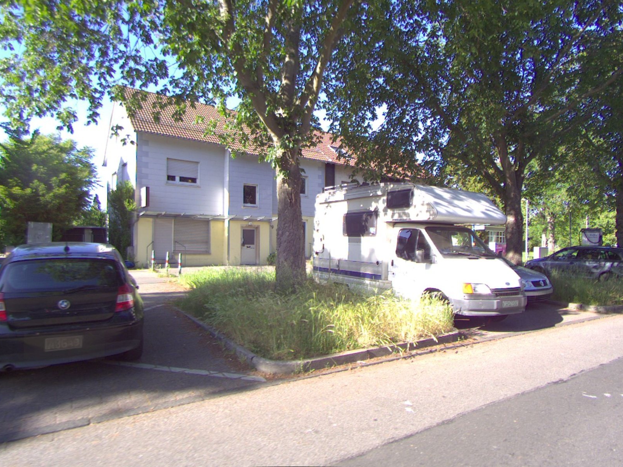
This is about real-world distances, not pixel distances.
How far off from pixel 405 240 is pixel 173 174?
15.3m

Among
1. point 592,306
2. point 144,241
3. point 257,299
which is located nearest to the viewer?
point 257,299

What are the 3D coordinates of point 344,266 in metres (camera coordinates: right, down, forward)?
(0.78, 0.77, 9.24)

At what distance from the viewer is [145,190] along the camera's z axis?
18169 millimetres

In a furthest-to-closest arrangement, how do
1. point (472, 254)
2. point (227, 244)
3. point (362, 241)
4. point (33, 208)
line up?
point (227, 244)
point (33, 208)
point (362, 241)
point (472, 254)

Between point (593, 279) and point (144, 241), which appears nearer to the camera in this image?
point (593, 279)

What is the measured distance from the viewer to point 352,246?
9061mm

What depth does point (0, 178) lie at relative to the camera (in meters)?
16.0

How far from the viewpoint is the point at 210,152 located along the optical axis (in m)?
21.2

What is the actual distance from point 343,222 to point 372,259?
1.51m

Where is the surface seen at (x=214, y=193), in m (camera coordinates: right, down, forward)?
(-5.45, -2.12, 21.33)

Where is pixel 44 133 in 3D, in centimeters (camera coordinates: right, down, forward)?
(-1828, -659, 2570)

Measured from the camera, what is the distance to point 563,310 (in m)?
9.12

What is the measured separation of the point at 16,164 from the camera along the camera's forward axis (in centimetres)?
1617

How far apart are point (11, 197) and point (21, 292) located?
1541 cm

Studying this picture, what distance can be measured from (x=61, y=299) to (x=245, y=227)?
18289 millimetres

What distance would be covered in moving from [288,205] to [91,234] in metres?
27.9

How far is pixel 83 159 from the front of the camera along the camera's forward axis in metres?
25.4

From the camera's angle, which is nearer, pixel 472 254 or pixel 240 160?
pixel 472 254

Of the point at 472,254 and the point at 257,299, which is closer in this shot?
the point at 257,299

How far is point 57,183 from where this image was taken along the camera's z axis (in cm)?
1674

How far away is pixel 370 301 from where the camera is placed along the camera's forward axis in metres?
6.72

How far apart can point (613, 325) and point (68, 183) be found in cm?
1972
